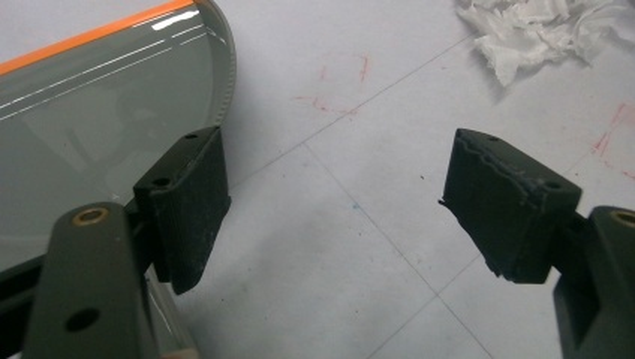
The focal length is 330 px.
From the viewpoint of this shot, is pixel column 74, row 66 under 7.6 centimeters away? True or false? False
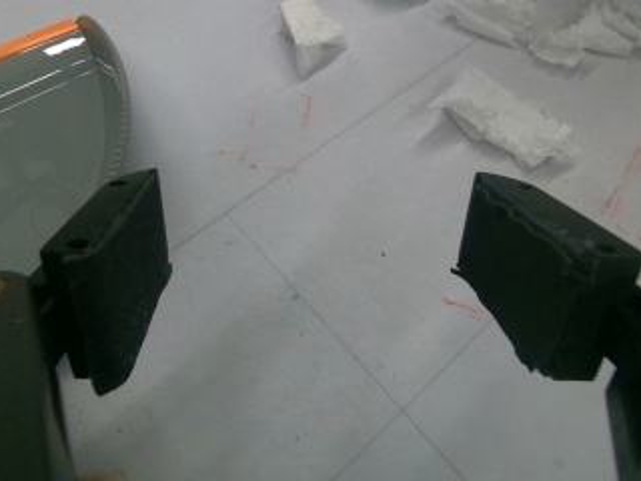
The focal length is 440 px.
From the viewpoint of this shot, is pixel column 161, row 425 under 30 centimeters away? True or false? True
